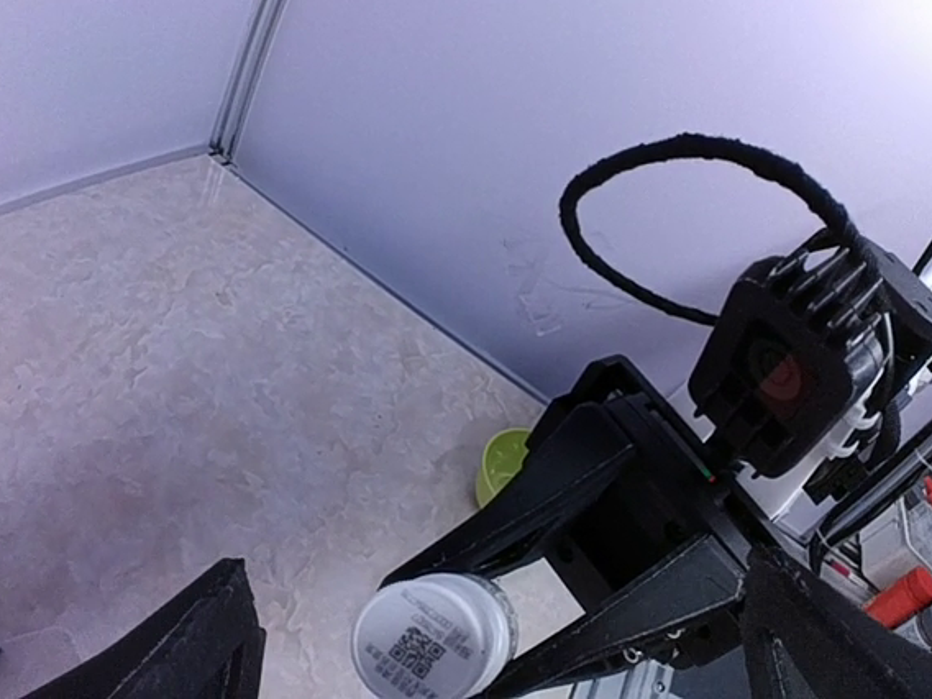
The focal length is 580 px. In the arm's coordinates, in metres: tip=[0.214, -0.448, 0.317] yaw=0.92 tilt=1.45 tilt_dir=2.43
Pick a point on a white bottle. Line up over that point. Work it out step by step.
White bottle: pixel (434, 634)
Going straight down, the gripper lands at: (481, 608)
Error right in the picture ≈ -0.007 m
Error up in the picture ≈ -0.005 m
Picture right, in the arm's axes = (cos(yaw), sin(yaw)) = (cos(0.92), sin(0.92)) = (0.606, 0.796)
Picture up, in the arm's axes = (-sin(yaw), cos(yaw)) = (-0.796, 0.606)
Move = error right × picture right + error up × picture up = -0.007 × (0.606, 0.796) + (-0.005) × (-0.796, 0.606) = (0.000, -0.009) m
New position = tip + move = (0.214, -0.448) + (0.000, -0.009) = (0.214, -0.457) m
Distance to move = √(0.000² + (-0.009)²) = 0.009 m
Lined up before the move (within 0.02 m)? 0.009 < 0.02, so yes
